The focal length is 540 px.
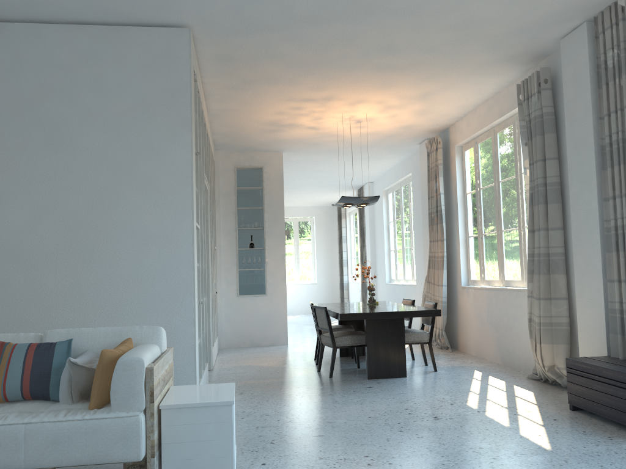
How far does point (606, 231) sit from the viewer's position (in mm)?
4419

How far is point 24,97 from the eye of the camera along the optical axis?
14.0 ft

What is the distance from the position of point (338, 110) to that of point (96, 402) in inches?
199

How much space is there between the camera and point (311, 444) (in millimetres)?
3645

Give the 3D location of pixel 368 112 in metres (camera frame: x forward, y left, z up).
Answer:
(7.06, -0.72, 1.68)

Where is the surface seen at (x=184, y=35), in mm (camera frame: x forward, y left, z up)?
(4467, 1055, 1701)

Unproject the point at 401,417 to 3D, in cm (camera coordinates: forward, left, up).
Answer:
(425, -70, -138)

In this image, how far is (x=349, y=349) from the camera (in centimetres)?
746

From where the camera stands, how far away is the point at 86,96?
14.2 feet

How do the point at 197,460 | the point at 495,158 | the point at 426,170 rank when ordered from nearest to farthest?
the point at 197,460, the point at 495,158, the point at 426,170

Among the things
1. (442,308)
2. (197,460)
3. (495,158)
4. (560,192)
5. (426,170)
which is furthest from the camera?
(426,170)

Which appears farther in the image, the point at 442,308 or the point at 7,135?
the point at 442,308

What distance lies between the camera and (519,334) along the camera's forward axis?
6.04 meters

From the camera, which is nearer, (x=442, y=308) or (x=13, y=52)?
(x=13, y=52)

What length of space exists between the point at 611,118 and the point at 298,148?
5333mm

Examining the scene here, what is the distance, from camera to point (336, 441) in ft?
12.1

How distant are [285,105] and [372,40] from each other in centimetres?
200

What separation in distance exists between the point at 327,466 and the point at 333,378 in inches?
106

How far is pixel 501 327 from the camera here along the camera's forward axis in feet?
21.2

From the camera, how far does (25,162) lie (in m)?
4.23

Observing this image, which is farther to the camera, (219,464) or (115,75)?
(115,75)

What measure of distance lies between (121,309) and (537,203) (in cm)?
390

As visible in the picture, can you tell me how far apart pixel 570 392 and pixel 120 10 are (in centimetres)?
463
